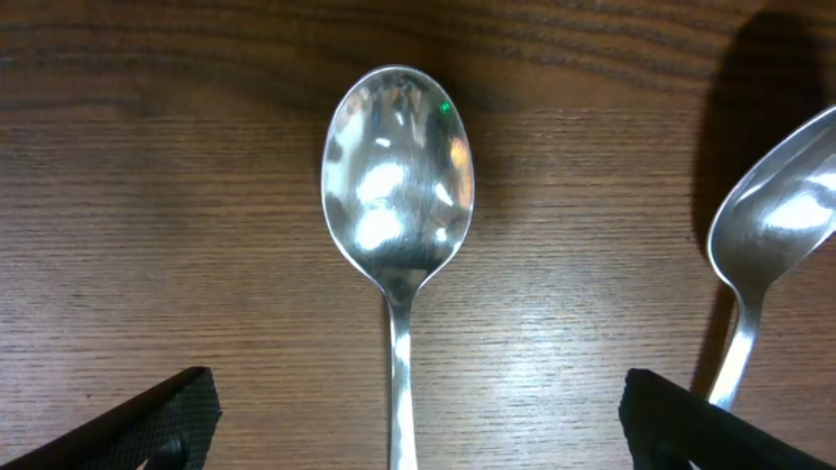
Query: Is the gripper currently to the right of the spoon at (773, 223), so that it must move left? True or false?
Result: False
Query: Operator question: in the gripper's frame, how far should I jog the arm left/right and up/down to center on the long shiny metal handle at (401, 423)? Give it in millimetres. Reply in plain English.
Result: The in-plane displacement from the gripper axis to the long shiny metal handle at (401, 423) amounts to 4 millimeters to the left and 52 millimeters down.
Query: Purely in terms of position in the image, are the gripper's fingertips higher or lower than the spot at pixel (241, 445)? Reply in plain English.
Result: The gripper's fingertips are higher in the image.
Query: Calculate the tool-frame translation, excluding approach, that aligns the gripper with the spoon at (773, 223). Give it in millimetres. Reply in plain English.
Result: The sideways and vertical offset from the gripper's axis to the spoon at (773, 223) is 102 millimeters to the right and 24 millimeters up.
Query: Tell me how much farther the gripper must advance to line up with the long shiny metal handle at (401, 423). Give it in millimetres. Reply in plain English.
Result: Counting only the direction the gripper points, the long shiny metal handle at (401, 423) is ahead of the jaw tips by 36 millimeters.
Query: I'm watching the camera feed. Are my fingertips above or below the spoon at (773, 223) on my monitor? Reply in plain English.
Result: In the shot, the fingertips are below the spoon at (773, 223).
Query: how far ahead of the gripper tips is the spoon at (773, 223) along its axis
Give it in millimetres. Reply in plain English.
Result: Counting only the direction the gripper points, the spoon at (773, 223) is ahead of the jaw tips by 39 millimeters.
